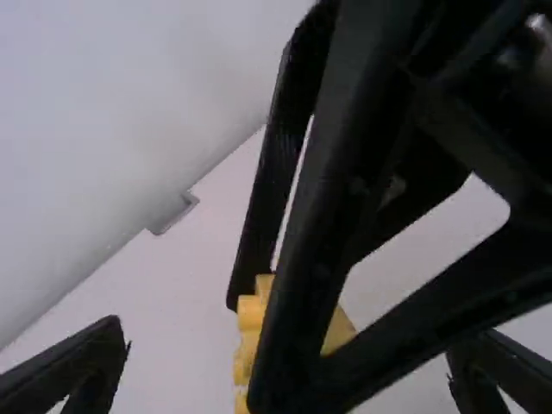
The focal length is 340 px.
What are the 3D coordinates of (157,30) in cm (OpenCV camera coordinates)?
(-13.4, -19.1, 35.4)

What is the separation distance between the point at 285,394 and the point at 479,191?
0.318 meters

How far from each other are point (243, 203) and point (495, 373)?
0.332 m

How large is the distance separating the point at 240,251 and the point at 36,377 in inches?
1.96

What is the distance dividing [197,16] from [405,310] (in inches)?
16.35

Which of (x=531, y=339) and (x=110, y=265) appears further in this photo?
(x=110, y=265)

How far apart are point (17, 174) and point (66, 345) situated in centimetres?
32.0

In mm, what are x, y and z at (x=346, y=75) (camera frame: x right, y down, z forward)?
(8, -18, 44)

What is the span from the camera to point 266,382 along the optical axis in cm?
6.1

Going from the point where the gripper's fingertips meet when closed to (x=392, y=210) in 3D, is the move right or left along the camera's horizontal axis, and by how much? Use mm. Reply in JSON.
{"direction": "right", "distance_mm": 32}

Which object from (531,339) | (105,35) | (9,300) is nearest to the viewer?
(531,339)

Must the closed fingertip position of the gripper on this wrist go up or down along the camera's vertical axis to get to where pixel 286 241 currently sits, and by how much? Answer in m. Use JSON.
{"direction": "up", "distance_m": 0.029}

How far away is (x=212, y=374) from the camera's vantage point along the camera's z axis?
0.265m

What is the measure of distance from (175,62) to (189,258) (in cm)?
22.2

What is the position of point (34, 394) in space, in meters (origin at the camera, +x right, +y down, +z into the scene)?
(-0.046, 0.034, 0.062)

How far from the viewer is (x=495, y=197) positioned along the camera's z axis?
30.7 centimetres

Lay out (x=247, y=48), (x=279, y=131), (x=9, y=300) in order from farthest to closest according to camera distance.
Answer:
(x=247, y=48) → (x=9, y=300) → (x=279, y=131)

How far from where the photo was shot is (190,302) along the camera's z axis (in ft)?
1.038

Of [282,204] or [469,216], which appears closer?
[282,204]

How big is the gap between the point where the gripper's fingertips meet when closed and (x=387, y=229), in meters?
0.042

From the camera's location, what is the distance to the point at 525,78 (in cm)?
4.5

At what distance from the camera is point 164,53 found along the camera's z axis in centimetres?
36.8

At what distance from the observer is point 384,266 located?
28.9cm

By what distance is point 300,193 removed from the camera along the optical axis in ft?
0.174

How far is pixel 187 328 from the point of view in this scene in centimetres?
29.9

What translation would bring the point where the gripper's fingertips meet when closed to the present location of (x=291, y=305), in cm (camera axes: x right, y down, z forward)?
(0.1, -1.9, -3.9)

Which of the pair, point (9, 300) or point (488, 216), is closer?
point (488, 216)
